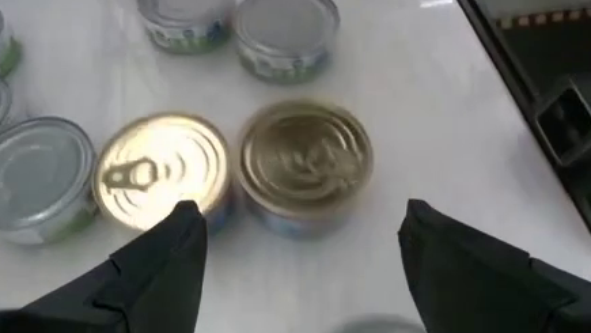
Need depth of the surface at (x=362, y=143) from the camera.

0.282 m

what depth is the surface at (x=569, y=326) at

0.058 m

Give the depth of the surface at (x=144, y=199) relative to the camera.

0.263 m

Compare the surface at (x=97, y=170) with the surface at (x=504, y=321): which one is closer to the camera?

the surface at (x=504, y=321)

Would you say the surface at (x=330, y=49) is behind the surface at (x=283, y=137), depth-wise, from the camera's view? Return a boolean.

true

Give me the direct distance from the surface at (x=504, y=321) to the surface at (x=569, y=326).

0.013 m

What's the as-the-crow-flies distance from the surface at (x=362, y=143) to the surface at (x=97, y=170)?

0.168 m

